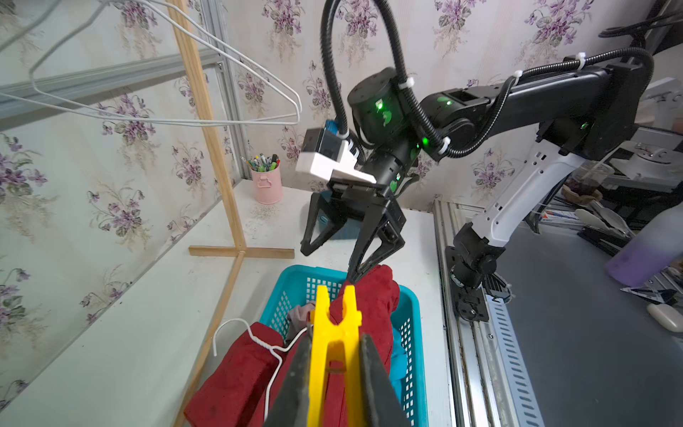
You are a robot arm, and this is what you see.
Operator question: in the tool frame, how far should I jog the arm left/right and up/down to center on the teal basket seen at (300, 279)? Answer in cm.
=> left 7.4, down 24.0
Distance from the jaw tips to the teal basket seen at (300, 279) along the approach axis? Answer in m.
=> 0.304
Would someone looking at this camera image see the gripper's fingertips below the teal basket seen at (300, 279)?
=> yes
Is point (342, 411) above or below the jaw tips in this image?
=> below
